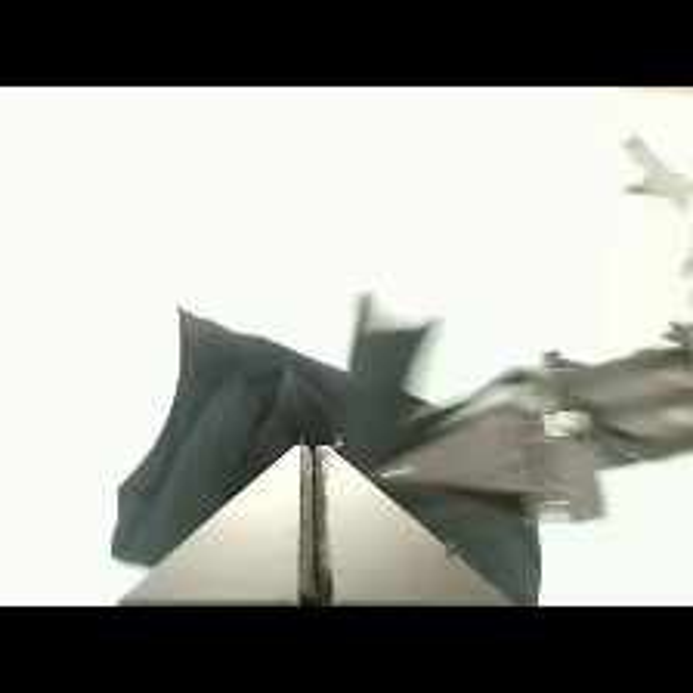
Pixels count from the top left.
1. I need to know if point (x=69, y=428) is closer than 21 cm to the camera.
No.
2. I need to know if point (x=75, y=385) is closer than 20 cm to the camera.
No.
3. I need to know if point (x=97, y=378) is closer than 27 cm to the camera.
No.
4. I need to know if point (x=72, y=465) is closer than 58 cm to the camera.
Yes.
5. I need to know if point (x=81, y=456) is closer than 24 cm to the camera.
No.
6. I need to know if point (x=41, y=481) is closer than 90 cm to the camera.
Yes.
